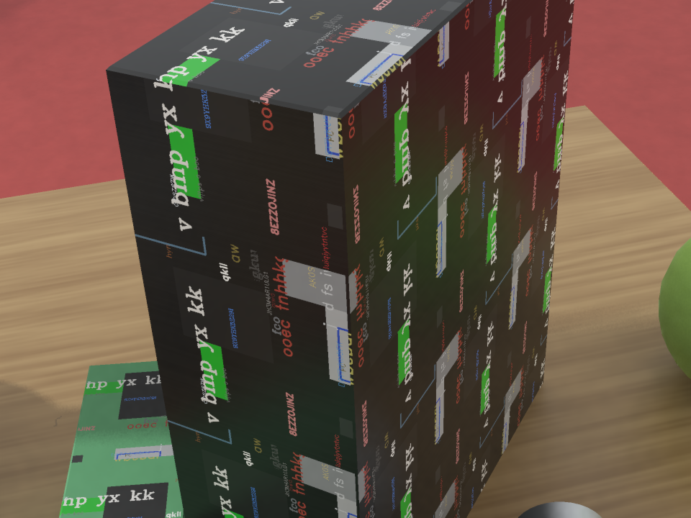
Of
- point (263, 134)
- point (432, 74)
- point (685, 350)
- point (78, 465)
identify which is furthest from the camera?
point (685, 350)

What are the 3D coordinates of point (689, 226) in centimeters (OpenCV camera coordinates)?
(17.5, -1.7, 55.9)

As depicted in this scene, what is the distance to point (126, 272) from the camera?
54.5 centimetres

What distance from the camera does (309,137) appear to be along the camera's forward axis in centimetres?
24.0

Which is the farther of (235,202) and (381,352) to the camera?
(381,352)

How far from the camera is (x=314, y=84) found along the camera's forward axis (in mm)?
246

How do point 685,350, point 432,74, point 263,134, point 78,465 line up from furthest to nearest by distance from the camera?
point 685,350 → point 78,465 → point 432,74 → point 263,134

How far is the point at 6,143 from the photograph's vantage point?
217.2cm

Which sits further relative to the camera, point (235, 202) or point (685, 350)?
point (685, 350)

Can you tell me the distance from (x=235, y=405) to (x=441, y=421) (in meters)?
0.077

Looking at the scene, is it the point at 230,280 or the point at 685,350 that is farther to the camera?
the point at 685,350

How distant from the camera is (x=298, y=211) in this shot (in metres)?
0.253

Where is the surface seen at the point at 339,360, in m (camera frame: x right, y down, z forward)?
(-0.002, 0.025, 0.273)

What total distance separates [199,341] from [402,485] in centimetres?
8.0

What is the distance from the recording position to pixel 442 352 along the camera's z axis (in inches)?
13.10

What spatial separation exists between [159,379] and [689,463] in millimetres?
204

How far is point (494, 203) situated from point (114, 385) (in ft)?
0.515

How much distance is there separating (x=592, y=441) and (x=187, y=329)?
0.205m

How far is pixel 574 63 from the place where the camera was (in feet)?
7.782

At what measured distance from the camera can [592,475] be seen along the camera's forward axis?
0.420 m

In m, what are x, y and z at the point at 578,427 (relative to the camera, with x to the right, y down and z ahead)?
(0.093, 0.068, 0.442)

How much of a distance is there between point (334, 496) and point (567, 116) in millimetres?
414

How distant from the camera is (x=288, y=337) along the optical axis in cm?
27.8
